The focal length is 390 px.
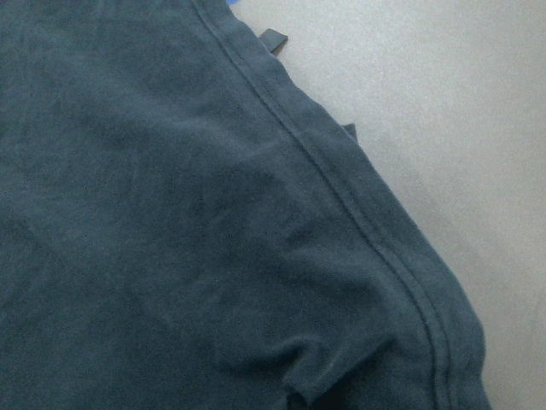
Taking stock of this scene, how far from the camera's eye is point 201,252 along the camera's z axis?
7.49 inches

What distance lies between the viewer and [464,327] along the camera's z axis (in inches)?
6.14

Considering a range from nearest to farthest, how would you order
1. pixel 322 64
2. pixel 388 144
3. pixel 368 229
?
pixel 368 229
pixel 388 144
pixel 322 64

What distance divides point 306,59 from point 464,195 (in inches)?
4.56

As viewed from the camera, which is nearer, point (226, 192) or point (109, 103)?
point (226, 192)

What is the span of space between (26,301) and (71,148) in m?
0.090

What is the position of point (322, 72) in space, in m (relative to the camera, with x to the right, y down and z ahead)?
(0.028, -0.075, 0.224)

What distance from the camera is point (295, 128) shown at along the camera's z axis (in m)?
0.201

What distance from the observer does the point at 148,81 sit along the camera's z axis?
23.5cm

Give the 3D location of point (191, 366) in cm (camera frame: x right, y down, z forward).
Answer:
(-3.7, 7.3, 17.7)

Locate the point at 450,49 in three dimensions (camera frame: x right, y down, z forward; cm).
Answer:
(9.3, -8.2, 20.8)

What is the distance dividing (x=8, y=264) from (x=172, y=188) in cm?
10.7

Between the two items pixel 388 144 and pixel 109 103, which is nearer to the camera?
pixel 388 144

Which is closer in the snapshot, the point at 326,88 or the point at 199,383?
the point at 199,383

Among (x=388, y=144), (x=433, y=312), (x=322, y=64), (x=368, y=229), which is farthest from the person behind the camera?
(x=322, y=64)

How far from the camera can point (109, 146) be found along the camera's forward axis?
226 millimetres

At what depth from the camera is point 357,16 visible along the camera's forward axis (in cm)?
23.0

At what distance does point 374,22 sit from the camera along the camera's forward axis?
0.739 feet

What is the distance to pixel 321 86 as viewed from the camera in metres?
0.221

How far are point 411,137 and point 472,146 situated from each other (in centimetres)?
2.8

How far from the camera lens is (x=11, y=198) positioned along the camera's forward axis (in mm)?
236

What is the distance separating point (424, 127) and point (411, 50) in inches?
1.85

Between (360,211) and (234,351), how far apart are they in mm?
83
